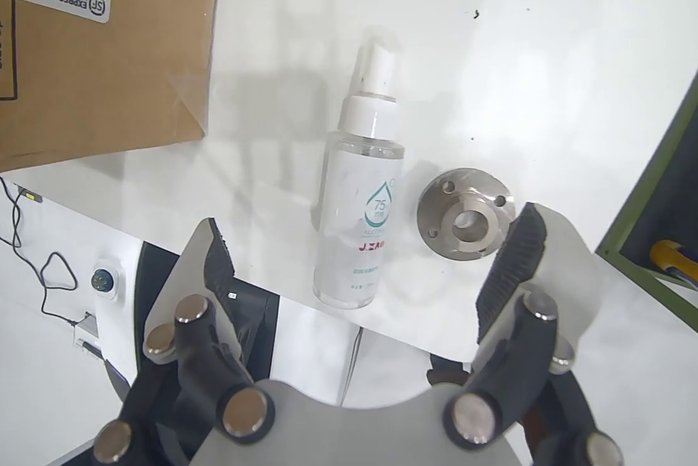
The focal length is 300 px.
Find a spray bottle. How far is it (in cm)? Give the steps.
Pixel: (359, 201)
Edge pixels: (322, 167), (397, 179)
Apparent span = √((397 − 322)² + (179 − 167)²) = 76 px
Physical span ≈ 4.1 cm
Depth = focal length × physical span / apparent span = 300 × 4.1 / 76 = 16.2 cm
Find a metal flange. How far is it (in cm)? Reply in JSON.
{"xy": [465, 215], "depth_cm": 16.8}
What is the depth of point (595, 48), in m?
0.143
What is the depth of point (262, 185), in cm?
20.1
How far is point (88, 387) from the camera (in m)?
1.262
